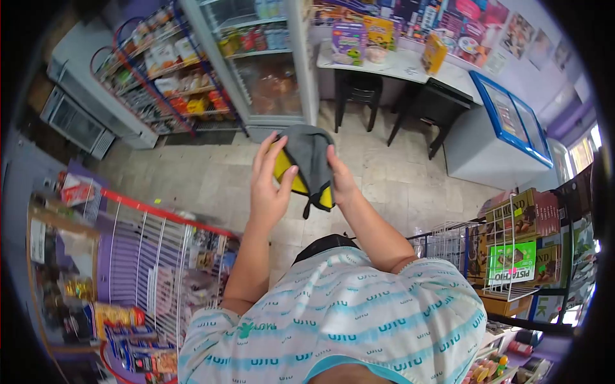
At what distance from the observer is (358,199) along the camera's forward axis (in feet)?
1.213

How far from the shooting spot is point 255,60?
1.012 meters

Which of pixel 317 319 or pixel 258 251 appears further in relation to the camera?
pixel 258 251

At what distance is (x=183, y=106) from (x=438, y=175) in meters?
2.356

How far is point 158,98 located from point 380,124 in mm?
2080

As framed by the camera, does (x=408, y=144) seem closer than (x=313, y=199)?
No

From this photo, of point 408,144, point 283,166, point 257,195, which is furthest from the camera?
point 408,144

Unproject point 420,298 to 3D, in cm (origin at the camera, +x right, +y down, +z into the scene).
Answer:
(13.5, 12.0, 17.9)

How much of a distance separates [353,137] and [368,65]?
0.796 metres

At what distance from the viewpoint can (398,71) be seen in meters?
0.957

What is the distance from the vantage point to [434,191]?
145.3 centimetres

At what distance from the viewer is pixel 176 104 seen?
4.214 ft

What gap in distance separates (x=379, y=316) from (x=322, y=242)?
435 mm

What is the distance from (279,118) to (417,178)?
1.250 metres

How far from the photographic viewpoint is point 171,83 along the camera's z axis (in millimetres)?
1073

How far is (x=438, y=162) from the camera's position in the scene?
1534 mm

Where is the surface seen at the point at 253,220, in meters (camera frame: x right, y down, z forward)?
(-0.086, 0.040, 0.314)

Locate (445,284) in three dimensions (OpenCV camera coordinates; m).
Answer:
(0.178, 0.113, 0.184)

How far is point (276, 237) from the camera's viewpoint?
56.92 inches

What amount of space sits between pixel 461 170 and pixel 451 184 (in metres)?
0.198

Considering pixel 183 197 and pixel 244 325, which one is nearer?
pixel 244 325

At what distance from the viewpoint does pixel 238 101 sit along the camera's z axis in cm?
125.8

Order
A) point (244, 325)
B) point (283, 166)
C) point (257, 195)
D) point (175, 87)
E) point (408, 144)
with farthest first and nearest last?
point (408, 144)
point (175, 87)
point (283, 166)
point (257, 195)
point (244, 325)
